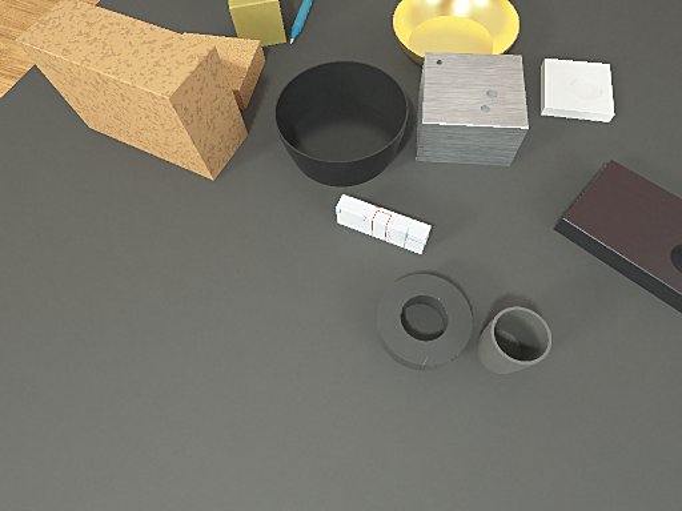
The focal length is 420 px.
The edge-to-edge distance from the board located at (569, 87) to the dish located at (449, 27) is 34 mm.
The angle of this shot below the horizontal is 65°.
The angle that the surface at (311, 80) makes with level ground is 83°.
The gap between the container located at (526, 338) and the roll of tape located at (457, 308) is 7 mm.
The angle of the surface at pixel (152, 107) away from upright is 0°.
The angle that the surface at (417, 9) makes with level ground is 52°.
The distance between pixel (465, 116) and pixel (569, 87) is 131 mm.
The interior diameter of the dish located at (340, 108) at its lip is 105 mm.
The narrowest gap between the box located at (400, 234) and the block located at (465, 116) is 70 mm.
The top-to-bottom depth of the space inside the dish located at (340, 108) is 38 mm.
